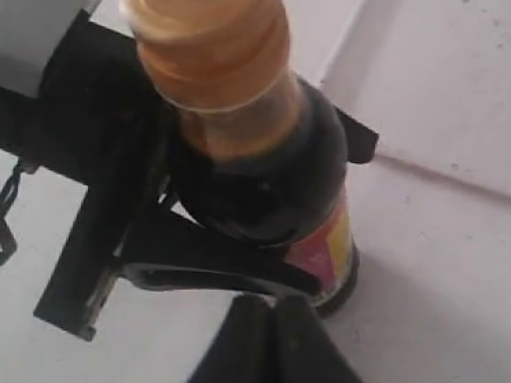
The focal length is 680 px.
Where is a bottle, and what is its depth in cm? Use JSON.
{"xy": [258, 140], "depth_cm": 21.1}
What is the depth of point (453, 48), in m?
0.45
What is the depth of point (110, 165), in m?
0.26
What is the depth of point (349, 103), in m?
0.44
